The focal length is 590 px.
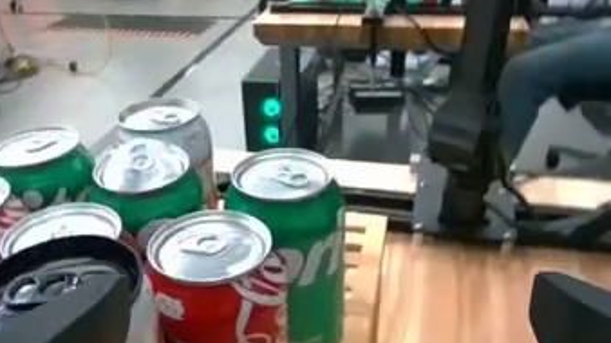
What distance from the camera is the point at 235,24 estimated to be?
465.2 centimetres

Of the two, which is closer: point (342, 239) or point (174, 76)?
point (342, 239)

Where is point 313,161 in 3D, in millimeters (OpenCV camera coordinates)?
(4, -5, 321)

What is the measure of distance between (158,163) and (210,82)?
3408 mm

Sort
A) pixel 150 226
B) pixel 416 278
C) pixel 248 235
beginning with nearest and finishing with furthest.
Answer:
pixel 248 235 < pixel 150 226 < pixel 416 278

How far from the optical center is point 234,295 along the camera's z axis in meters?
0.234

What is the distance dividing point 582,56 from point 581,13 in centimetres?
12.8

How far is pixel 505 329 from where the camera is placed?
61.0cm

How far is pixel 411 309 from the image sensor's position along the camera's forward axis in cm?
63.8

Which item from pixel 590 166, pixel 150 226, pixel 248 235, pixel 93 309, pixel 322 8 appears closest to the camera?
pixel 93 309

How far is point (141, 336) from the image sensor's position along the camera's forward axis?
17.7cm

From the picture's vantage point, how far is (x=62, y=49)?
14.044ft

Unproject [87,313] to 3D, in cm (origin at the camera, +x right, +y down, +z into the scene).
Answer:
(-3.3, 2.1, 8.5)

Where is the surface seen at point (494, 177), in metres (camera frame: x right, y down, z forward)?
(0.229, 0.008, 0.723)

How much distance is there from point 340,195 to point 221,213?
68mm

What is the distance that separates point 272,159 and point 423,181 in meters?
0.546

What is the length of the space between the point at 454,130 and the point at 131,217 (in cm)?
46.1

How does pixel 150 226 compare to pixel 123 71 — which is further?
pixel 123 71

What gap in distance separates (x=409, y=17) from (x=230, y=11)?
352.7cm

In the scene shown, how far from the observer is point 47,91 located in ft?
11.707

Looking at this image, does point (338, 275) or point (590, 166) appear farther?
point (590, 166)

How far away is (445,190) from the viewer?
30.38 inches

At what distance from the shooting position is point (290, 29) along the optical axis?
5.719 feet
